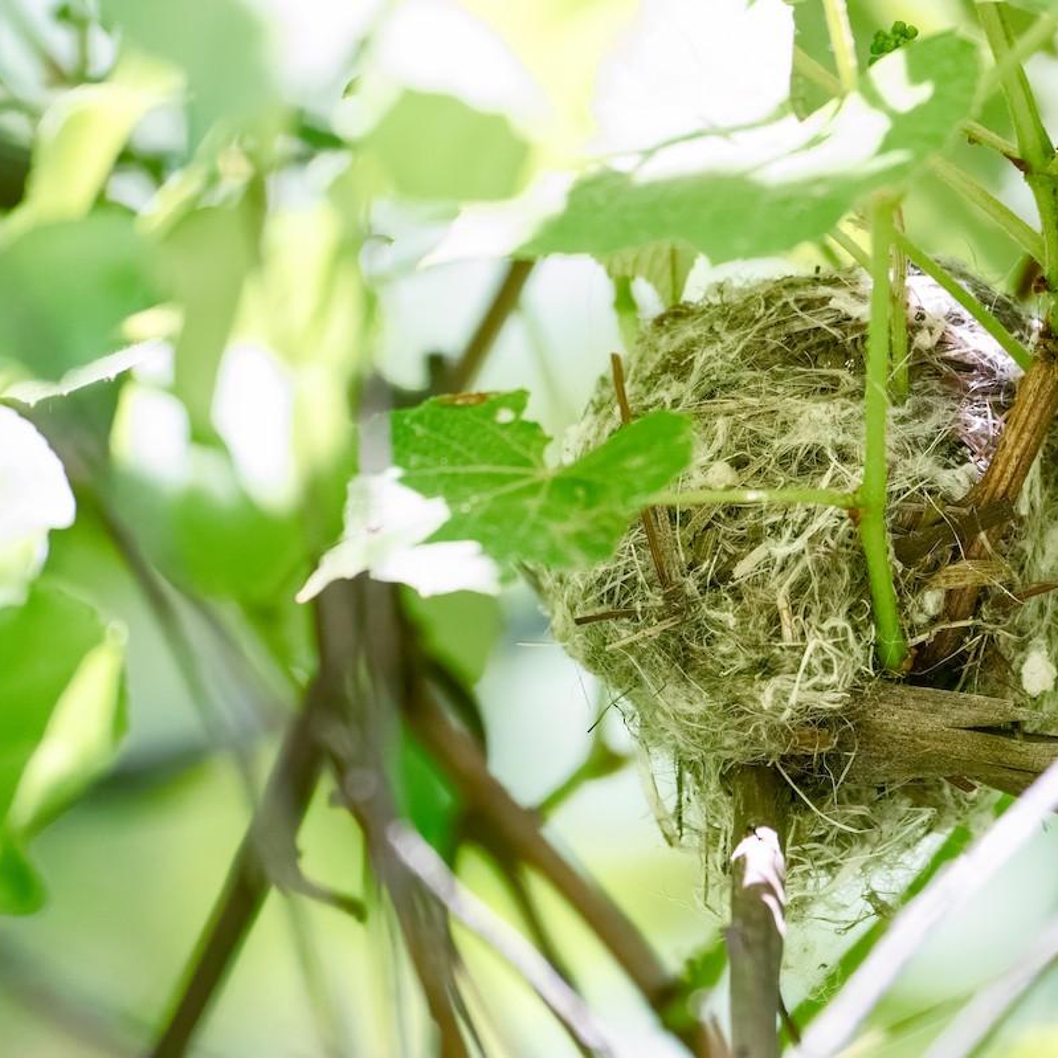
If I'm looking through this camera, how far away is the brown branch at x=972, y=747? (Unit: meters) about 0.237 m
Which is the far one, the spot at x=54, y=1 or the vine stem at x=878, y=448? the spot at x=54, y=1
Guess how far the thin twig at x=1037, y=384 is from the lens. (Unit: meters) about 0.233 m
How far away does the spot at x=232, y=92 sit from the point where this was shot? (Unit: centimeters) about 20.5 cm
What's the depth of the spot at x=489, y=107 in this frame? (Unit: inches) about 9.9 in
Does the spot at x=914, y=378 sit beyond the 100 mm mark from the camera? yes
